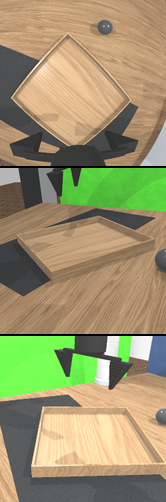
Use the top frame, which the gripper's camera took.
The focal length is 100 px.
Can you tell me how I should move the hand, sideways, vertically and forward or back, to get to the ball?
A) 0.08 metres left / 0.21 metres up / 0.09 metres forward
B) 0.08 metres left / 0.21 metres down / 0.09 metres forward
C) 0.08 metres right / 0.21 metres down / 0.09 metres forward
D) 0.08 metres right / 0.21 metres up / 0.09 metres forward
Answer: D
